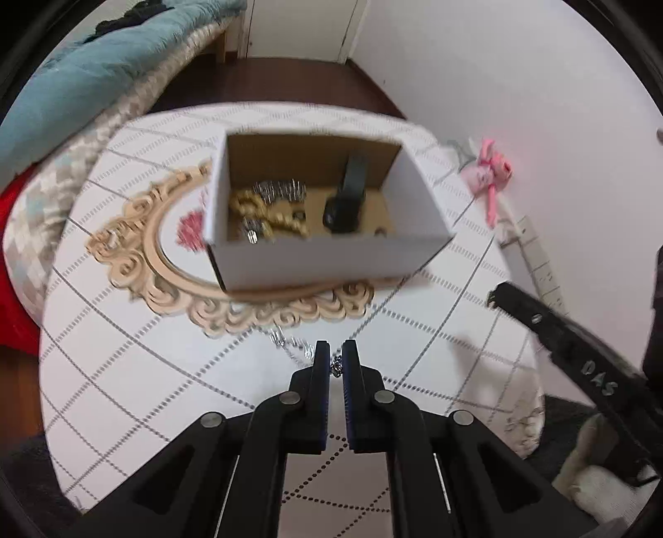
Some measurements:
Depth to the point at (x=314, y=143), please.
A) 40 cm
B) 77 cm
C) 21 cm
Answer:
C)
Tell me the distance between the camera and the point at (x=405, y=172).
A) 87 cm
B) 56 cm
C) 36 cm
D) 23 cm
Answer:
D)
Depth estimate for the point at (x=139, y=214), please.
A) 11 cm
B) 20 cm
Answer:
B)
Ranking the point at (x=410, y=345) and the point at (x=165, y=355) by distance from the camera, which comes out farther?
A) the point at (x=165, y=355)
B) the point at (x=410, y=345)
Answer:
B)
